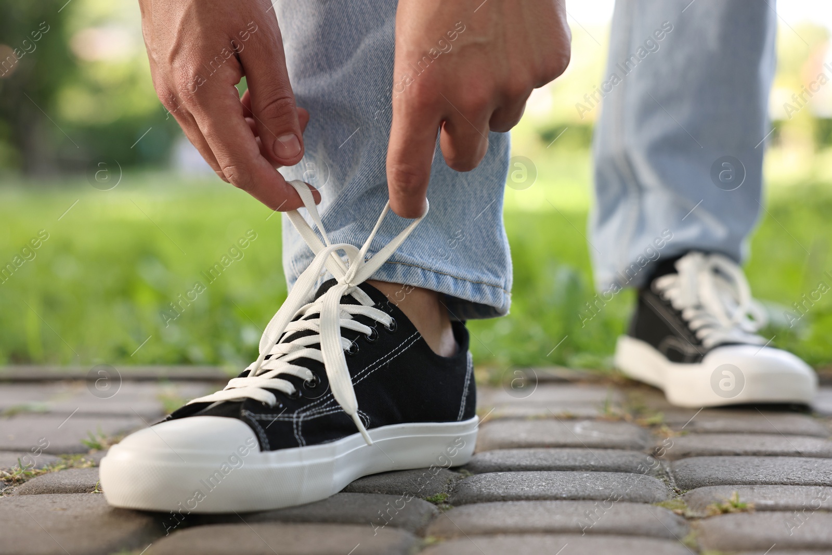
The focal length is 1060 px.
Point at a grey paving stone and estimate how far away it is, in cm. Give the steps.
Location: (559, 518)
Endpoints: (437, 518), (684, 521)
Span in pixels = √((684 − 437)² + (521 − 518)²) = 247 px
Actual span ≈ 16.3 cm
Depth = focal length × actual span ÷ span in pixels = 1060 × 16.3 ÷ 247 = 70.0 cm
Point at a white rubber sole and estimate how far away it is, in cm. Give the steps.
Location: (256, 473)
Endpoints: (100, 476), (472, 446)
Span in pixels = √((472 − 100)² + (476 − 446)²) = 373 px
Actual span ≈ 24.8 cm
Depth = focal length × actual span ÷ span in pixels = 1060 × 24.8 ÷ 373 = 70.5 cm
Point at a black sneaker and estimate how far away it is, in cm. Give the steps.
Location: (307, 405)
Endpoints: (107, 499), (467, 332)
Span in pixels = √((467 − 107)² + (499 − 332)²) = 397 px
Actual span ≈ 28.5 cm
Depth = focal length × actual span ÷ span in pixels = 1060 × 28.5 ÷ 397 = 76.1 cm
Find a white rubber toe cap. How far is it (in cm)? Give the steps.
Location: (191, 436)
Endpoints: (114, 446), (254, 433)
Span in pixels = √((254 − 114)² + (446 − 433)²) = 141 px
Actual span ≈ 9.3 cm
Depth = focal length × actual span ÷ span in pixels = 1060 × 9.3 ÷ 141 = 69.9 cm
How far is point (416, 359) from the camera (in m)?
0.826
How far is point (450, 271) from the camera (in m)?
0.835
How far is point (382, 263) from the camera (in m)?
0.809
